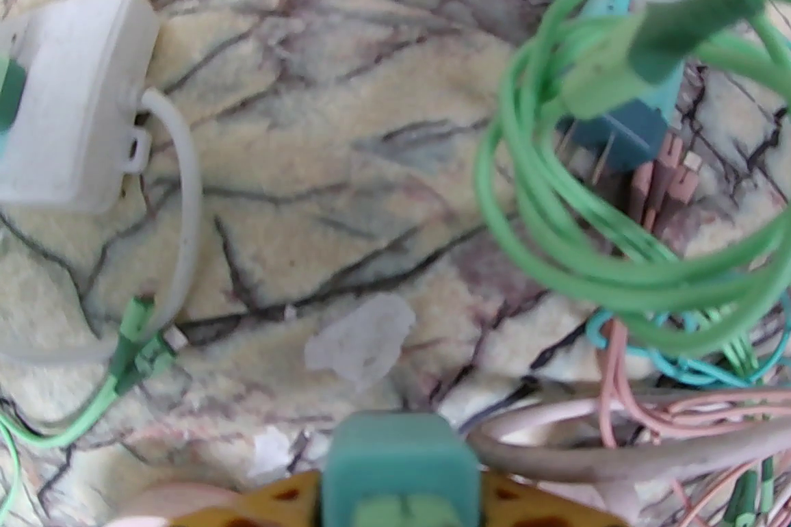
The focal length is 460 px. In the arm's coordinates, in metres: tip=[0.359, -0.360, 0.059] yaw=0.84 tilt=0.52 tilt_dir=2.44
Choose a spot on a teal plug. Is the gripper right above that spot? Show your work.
Teal plug: pixel (398, 454)
Spot straight below the gripper: (375, 475)
Error right in the image ~ 0.005 m
Error up in the image ~ 0.014 m
Image right, in the arm's axes = (cos(yaw), sin(yaw)) = (cos(0.84), sin(0.84)) = (0.667, 0.745)
Image up, in the arm's axes = (-sin(yaw), cos(yaw)) = (-0.745, 0.667)
Move = error right * image right + error up * image up = 0.005 * (0.667, 0.745) + 0.014 * (-0.745, 0.667) = (-0.007, 0.013) m
Target = tip + move = (0.359, -0.360) + (-0.007, 0.013) = (0.352, -0.347) m
Distance to move = sqrt((-0.007)**2 + 0.013**2) = 0.015 m
Lined up (within 0.02 m)? 0.015 < 0.02, so yes
